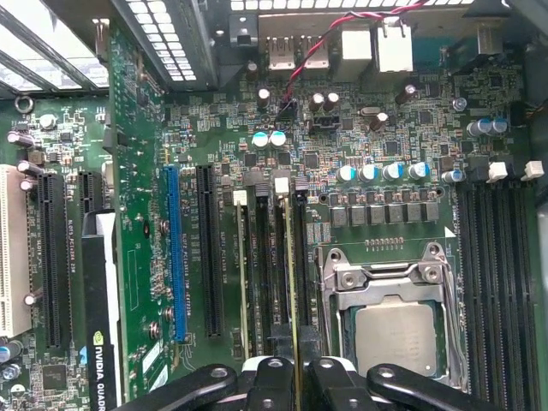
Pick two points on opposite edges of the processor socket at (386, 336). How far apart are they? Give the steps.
True size: about 4.4 cm
Opposite edges: (355, 336), (436, 336)
Size in the image = 436 - 355 = 81 px
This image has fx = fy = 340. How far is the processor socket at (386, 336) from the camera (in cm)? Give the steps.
Depth = focal length * true size / size in the image = 340 * 4.4 / 81 = 18.5 cm
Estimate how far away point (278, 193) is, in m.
0.169
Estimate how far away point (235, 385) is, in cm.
9.8
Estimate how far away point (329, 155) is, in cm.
18.9
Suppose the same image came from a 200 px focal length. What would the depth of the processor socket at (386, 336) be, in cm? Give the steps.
Depth = focal length * true size / size in the image = 200 * 4.4 / 81 = 10.9 cm
